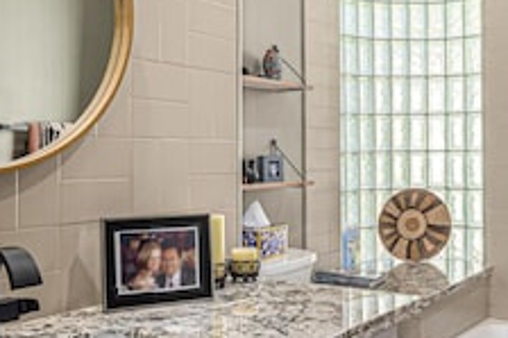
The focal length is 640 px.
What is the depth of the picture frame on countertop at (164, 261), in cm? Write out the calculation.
Edges: (103, 259), (212, 259)
True size ≈ 24.9 cm
Size in the image = 212 - 103 = 109 px
Depth = focal length · true size / size in the image = 640 · 24.9 / 109 = 146.2 cm
